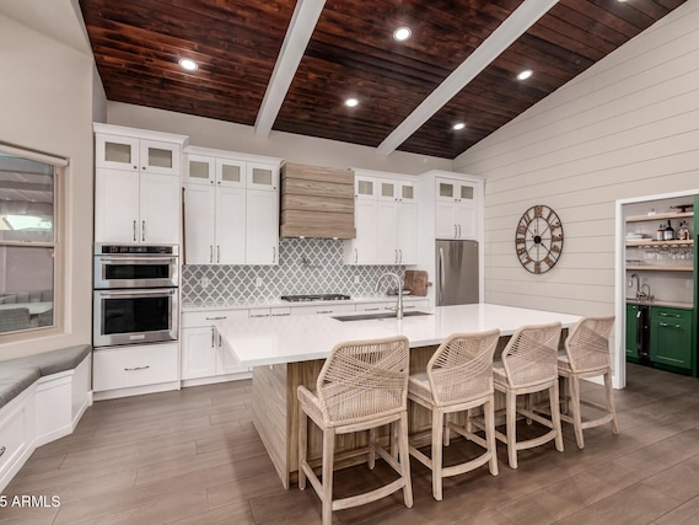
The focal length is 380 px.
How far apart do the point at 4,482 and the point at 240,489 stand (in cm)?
142

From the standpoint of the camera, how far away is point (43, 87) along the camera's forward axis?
323cm

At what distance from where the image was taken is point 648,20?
3684mm

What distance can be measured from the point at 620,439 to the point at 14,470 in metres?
4.23

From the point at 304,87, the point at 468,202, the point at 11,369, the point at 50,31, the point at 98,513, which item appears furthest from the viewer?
the point at 468,202

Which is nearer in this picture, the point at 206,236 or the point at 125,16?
the point at 125,16

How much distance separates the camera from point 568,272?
453cm

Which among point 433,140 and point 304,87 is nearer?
point 304,87

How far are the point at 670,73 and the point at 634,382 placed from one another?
329 centimetres

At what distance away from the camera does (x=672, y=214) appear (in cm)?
445

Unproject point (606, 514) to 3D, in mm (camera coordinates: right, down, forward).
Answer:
(1387, 1359, 1976)

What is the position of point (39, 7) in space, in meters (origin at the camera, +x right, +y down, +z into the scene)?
(-2.31, -1.90, 2.93)

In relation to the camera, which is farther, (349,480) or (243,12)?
(243,12)

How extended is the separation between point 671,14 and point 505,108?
183 cm

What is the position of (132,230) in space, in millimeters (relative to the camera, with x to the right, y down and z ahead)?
(-2158, -317, 3862)

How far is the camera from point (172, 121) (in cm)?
468

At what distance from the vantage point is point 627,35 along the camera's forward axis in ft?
12.7

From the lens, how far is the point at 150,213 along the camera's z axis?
13.0 ft

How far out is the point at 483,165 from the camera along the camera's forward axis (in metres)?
5.81

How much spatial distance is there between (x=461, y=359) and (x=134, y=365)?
3.31 m

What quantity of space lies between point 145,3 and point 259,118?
178cm

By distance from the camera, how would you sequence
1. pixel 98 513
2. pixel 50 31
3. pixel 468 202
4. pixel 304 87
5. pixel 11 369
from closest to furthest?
pixel 98 513 → pixel 11 369 → pixel 50 31 → pixel 304 87 → pixel 468 202

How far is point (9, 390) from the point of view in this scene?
2379 millimetres
